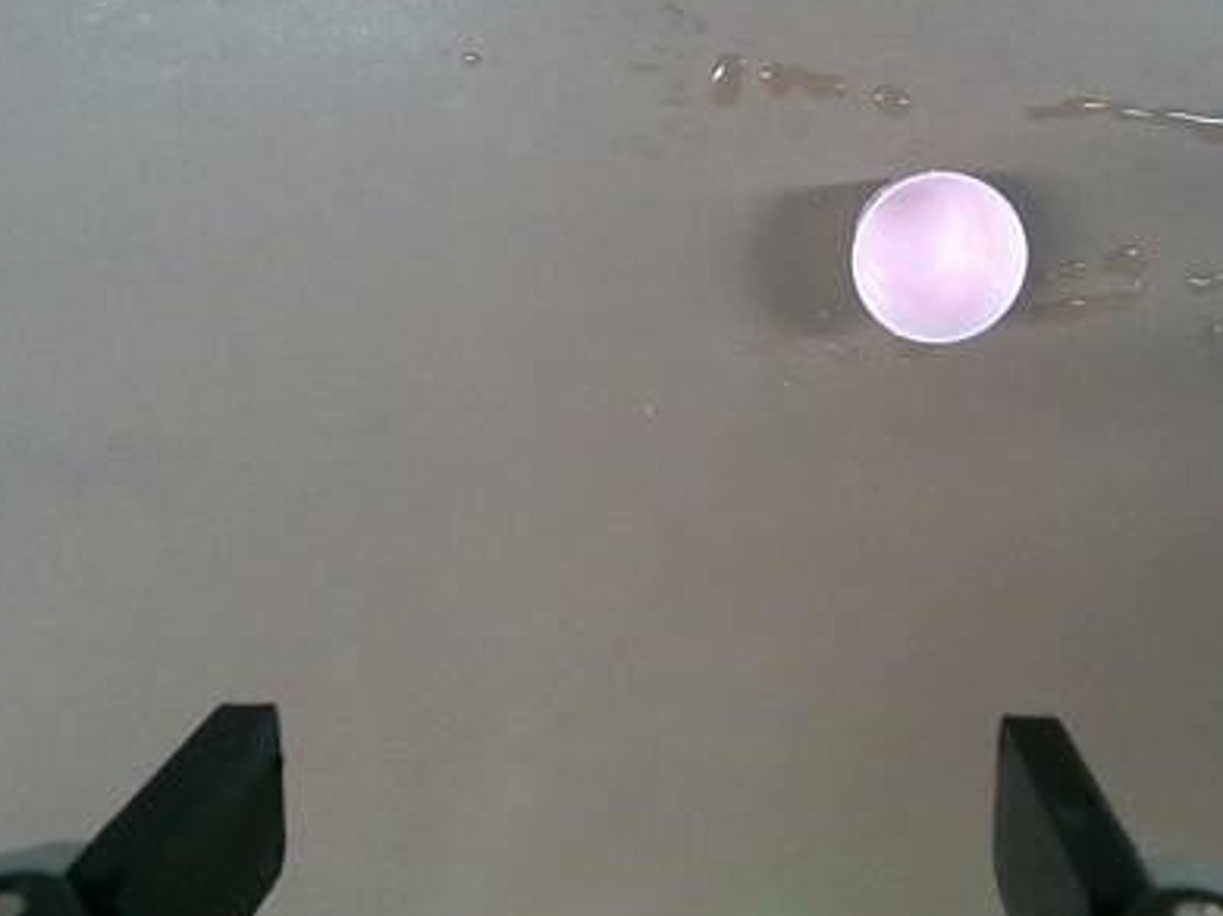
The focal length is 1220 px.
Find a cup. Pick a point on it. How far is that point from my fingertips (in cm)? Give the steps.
Where the fingertips would meet: at (642, 783), depth ≈ 16.4 cm
Cup: at (942, 249), depth ≈ 58.8 cm
Forward = object depth - fingertip depth = 58.8 - 16.4 = 42.4 cm
Right of the fingertips ≈ 11.8 cm
Down from the fingertips ≈ -9.8 cm
Total distance = √(forward² + right² + down²) = √(42.4² + 11.8² + (-9.8)²) = 45.1 cm
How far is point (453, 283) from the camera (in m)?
0.63
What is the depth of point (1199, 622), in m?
0.67
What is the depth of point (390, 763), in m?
0.69
